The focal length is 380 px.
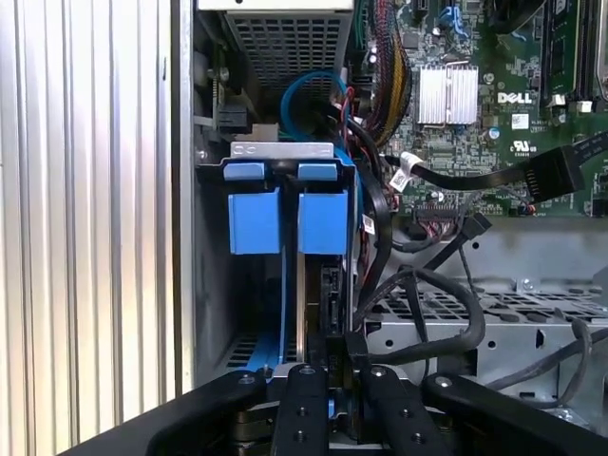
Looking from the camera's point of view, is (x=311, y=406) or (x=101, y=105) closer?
(x=311, y=406)

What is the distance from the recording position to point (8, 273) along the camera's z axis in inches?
12.76

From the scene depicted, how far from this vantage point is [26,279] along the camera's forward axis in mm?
327

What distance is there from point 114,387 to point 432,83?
0.366 metres

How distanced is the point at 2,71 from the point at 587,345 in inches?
17.81

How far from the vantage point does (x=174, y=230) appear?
0.496ft

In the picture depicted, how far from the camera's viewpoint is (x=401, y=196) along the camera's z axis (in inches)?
11.53

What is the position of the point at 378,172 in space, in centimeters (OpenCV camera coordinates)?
(4.3, -3.5, 22.0)

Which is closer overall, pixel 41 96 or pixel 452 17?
pixel 452 17

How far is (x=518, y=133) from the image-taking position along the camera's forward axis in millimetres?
288

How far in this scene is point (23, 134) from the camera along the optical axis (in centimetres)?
31.7

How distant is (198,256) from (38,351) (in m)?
0.264

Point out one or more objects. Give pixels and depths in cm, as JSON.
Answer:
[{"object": "black plug", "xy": [333, 299], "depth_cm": 16.8}, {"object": "disk", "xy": [323, 223], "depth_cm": 16.0}]

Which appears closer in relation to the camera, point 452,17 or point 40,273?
point 452,17

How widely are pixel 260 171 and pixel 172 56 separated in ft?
0.182

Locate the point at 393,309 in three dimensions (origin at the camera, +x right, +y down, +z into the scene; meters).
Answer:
(0.058, 0.050, 0.242)

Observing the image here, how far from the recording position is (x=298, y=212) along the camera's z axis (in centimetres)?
16.2

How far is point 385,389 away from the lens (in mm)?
101
